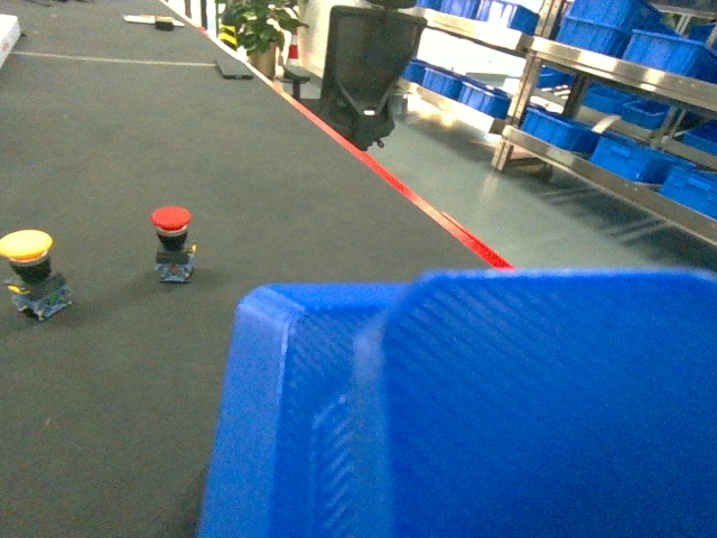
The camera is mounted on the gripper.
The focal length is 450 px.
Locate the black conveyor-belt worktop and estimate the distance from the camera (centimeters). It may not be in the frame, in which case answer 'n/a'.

(168, 369), 40.5 cm

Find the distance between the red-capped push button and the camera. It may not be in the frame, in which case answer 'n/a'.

~47.4 cm

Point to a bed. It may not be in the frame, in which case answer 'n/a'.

n/a

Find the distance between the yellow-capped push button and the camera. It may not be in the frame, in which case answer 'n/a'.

~39.7 cm

